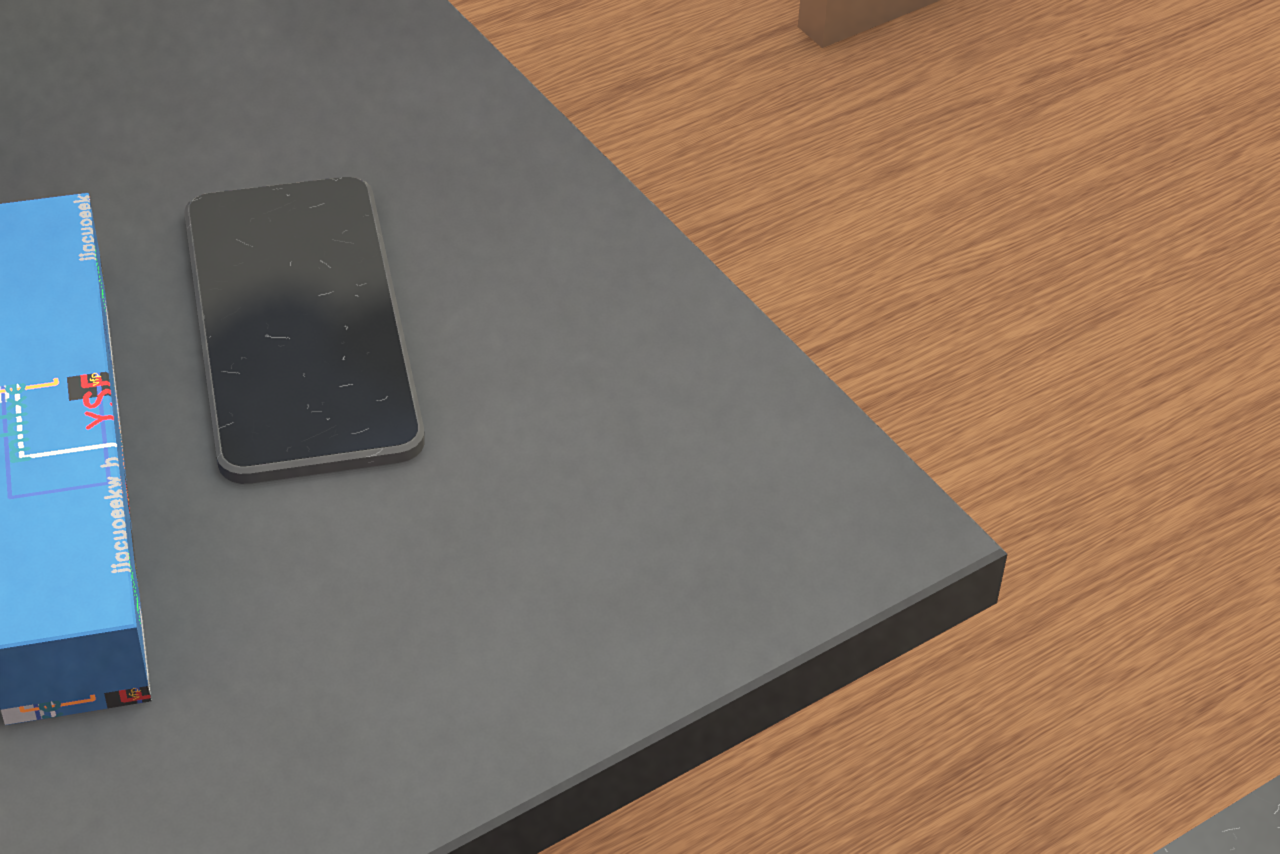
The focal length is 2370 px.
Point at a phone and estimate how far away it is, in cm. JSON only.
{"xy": [300, 331], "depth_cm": 84.1}
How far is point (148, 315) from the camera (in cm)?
85.7
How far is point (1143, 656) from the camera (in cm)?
174.1
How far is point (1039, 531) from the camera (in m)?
1.824
